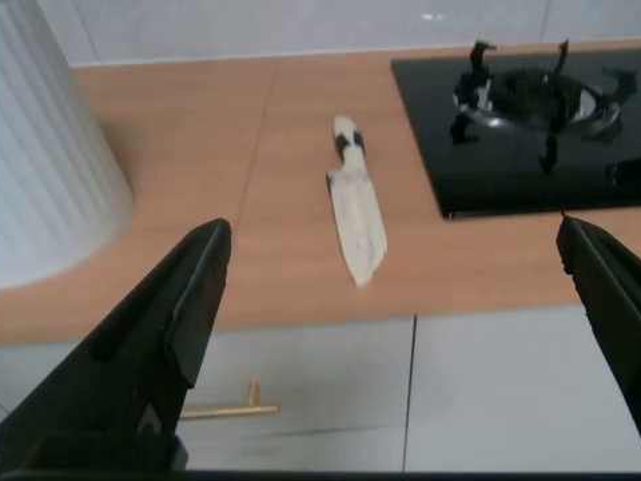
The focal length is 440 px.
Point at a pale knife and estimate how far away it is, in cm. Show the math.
Location: (355, 206)
Edge pixels: (332, 205), (375, 195)
Span in the image = sqrt((375 - 332)^2 + (205 - 195)^2) = 44 px
Physical span: about 4.4 cm
Depth = focal length * physical span / span in the image = 440 * 4.4 / 44 = 44.0 cm
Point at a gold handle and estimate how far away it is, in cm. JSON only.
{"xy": [218, 412], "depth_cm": 43.6}
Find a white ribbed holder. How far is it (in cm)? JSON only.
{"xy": [14, 147], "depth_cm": 32.9}
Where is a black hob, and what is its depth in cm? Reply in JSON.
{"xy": [581, 147], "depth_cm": 51.3}
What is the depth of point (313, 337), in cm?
37.3
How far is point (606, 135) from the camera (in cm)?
53.1
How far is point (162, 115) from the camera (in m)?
0.572
